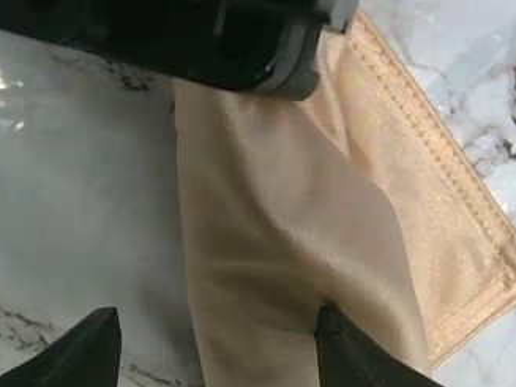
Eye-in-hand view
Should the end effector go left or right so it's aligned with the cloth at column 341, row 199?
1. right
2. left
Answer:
1
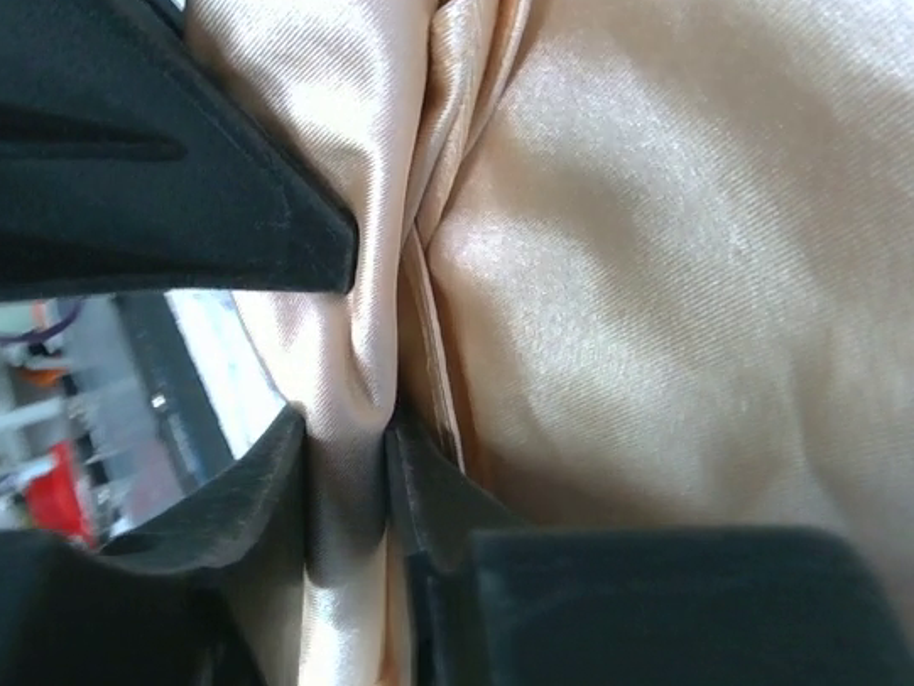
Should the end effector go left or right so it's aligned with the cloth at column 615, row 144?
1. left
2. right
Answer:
2
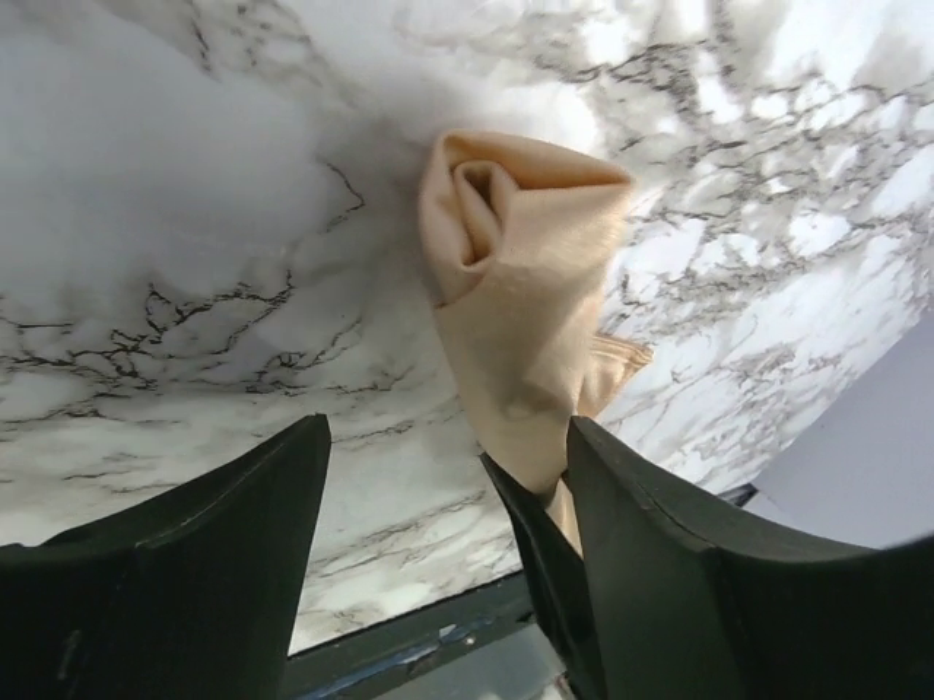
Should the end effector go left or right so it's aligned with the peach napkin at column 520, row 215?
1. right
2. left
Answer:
1
